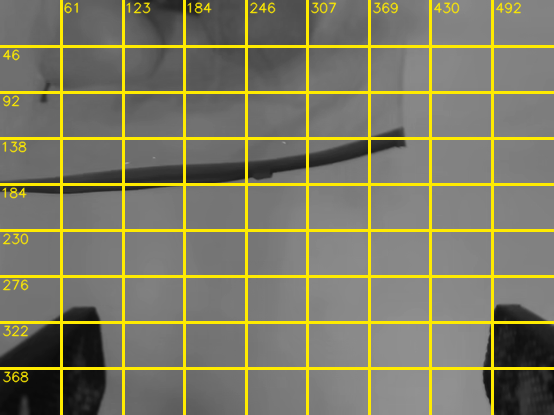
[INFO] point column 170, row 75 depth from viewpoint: 16 in
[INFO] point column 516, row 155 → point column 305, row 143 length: 5 in
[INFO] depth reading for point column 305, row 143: 15 in
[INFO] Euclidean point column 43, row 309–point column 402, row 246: 12 in
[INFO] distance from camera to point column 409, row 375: 14 in
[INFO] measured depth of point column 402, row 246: 14 in
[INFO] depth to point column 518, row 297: 13 in
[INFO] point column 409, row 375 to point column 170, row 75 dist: 11 in
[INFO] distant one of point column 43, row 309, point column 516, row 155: point column 43, row 309
